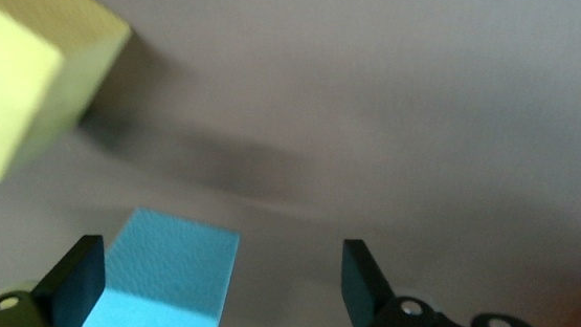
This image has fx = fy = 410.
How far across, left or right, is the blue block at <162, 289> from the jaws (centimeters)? 2.6 cm left
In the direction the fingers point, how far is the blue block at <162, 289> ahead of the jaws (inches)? About 0.2 in
